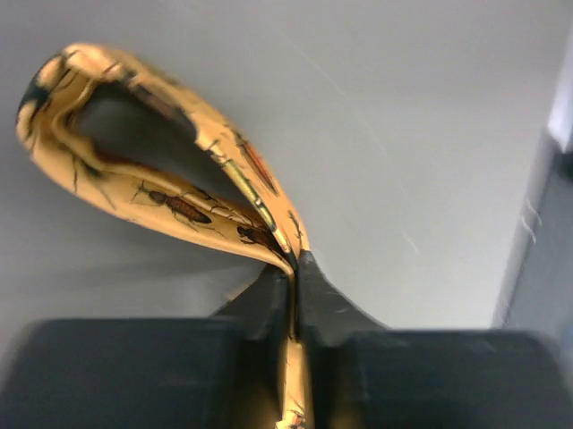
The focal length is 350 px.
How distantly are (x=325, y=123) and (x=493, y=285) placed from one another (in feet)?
0.48

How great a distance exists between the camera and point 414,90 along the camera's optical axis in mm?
144

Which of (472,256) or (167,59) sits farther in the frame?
(472,256)

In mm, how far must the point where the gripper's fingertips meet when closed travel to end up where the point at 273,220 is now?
41

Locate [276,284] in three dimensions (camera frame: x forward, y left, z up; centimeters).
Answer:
(10.5, 0.4, -2.1)

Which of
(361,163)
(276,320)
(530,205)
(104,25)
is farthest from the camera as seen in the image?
(530,205)

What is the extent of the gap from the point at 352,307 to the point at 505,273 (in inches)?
6.23

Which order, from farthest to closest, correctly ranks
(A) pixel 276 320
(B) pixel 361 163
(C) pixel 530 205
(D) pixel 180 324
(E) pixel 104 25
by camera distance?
(C) pixel 530 205 → (B) pixel 361 163 → (E) pixel 104 25 → (A) pixel 276 320 → (D) pixel 180 324

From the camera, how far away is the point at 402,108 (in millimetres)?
145

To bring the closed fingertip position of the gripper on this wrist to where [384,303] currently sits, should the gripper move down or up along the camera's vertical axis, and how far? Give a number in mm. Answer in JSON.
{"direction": "down", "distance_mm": 27}

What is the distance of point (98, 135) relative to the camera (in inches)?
4.50

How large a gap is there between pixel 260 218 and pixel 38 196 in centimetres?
7.5

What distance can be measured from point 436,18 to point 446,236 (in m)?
0.10

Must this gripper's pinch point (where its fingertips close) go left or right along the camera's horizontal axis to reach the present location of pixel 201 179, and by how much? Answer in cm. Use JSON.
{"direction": "left", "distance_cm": 3.4}

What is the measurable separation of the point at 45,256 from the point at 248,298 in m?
0.08

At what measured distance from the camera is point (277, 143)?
0.13 meters

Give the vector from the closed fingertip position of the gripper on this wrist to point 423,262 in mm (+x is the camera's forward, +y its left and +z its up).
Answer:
(30, -67, -5)

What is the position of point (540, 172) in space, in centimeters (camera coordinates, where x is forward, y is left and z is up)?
(18.1, -13.1, 2.3)

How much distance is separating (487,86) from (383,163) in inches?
2.31

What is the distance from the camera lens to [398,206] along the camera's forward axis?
0.16m

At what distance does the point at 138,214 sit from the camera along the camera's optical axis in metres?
0.10

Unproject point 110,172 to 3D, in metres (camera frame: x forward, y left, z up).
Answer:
(0.106, 0.055, 0.013)

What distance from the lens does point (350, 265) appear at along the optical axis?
166 mm

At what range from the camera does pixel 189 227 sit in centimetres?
10.8

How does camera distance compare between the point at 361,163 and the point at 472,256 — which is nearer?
the point at 361,163

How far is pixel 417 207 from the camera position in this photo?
0.17 m

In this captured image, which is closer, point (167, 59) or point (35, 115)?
point (35, 115)
